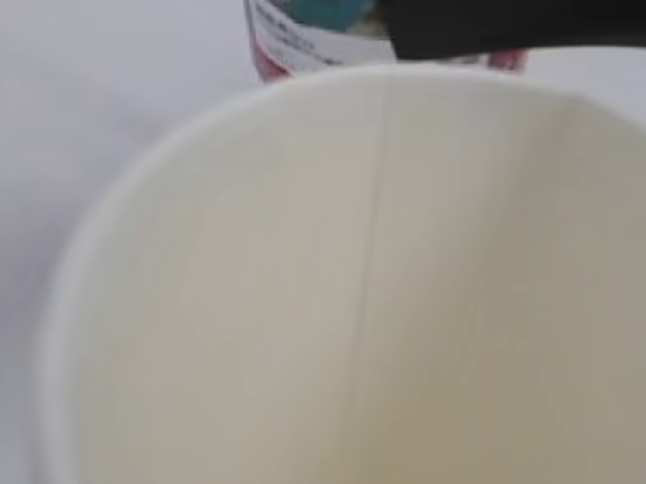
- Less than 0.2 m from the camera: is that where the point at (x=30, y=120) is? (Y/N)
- N
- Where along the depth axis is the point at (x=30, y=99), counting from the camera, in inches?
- about 14.3 in
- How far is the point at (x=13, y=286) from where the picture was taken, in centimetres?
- about 27.2 cm
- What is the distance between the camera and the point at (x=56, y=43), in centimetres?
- about 40.9 cm
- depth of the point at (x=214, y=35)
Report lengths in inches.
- about 17.9 in
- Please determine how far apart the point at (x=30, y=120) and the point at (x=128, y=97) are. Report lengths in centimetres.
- about 4.3 cm
